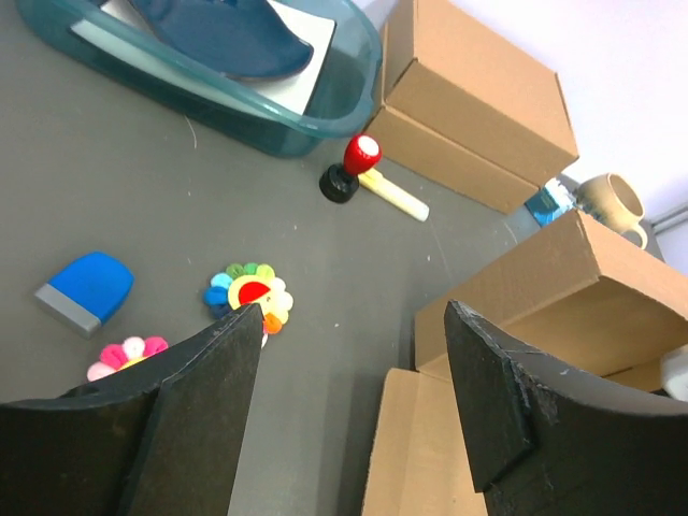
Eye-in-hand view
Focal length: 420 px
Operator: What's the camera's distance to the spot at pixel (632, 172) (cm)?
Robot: It's roughly 80.3 centimeters from the lens.
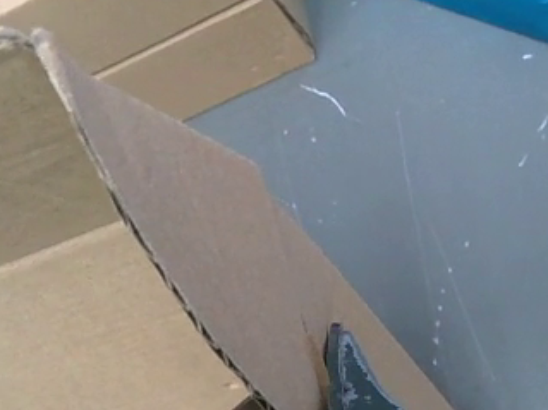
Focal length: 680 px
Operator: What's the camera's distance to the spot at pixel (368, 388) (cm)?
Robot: It's roughly 10.6 centimeters from the lens.
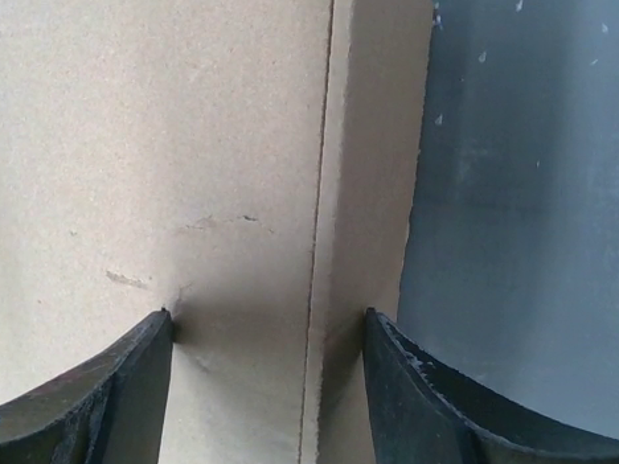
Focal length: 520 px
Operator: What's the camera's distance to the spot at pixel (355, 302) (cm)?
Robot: It's roughly 13.6 centimeters from the lens.
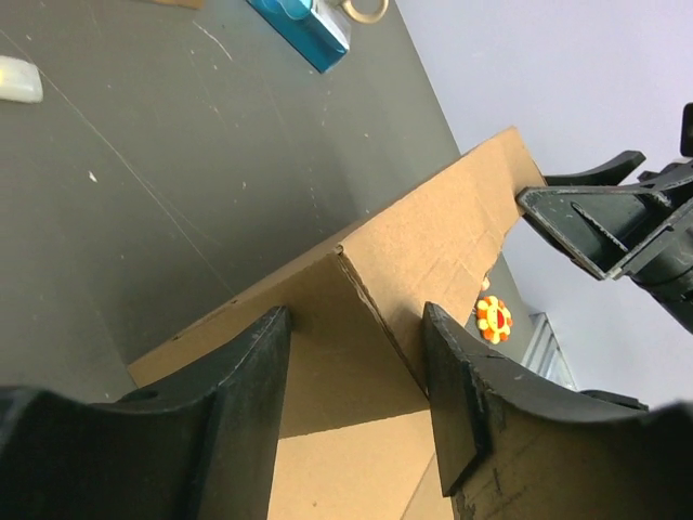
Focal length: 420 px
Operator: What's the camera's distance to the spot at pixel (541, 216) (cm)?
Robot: It's roughly 29.0 centimeters from the lens.
